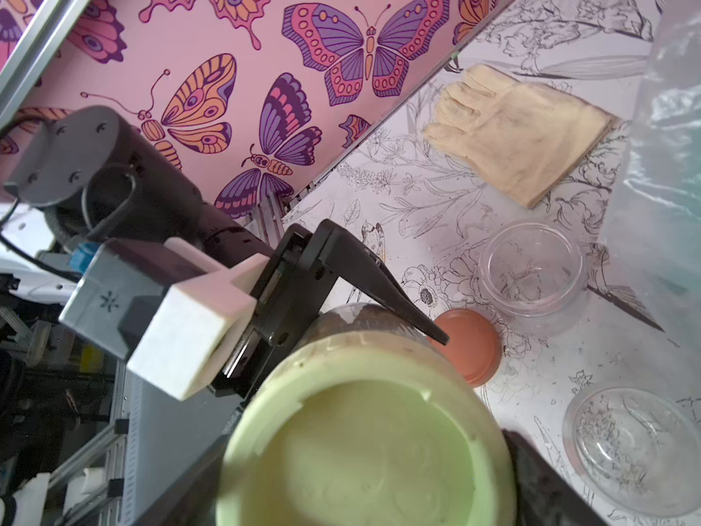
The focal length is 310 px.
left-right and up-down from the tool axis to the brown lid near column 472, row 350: 11.4 cm right, 13.6 cm down
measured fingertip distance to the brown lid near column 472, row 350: 27.7 cm
